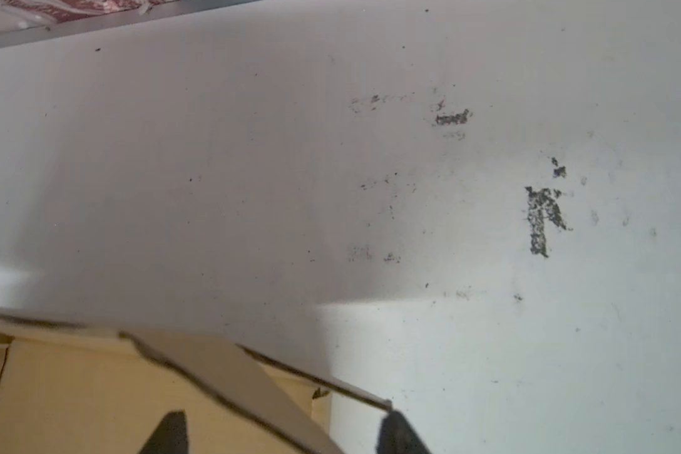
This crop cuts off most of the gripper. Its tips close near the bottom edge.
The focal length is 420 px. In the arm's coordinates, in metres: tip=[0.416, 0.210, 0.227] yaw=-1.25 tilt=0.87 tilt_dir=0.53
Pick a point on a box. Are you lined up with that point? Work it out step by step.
Box: at (49, 402)
Spot straight below the gripper: (356, 395)
Offset right in the image: about -0.244 m
Offset up in the image: about -0.008 m
Image right, in the arm's axes = (cos(yaw), sin(yaw)) = (cos(-1.25), sin(-1.25)) = (0.315, -0.949)
Image up, in the arm's axes = (-sin(yaw), cos(yaw)) = (0.949, 0.315)
Move = offset right * image right + offset up * image up = -0.244 * (0.315, -0.949) + (-0.008) * (0.949, 0.315) = (-0.084, 0.229) m
New position = tip + move = (0.416, 0.210) + (-0.084, 0.229) = (0.332, 0.439) m
Distance to move = sqrt((-0.084)^2 + 0.229^2) = 0.244 m
Lined up (within 0.02 m)? 0.244 >= 0.02, so no
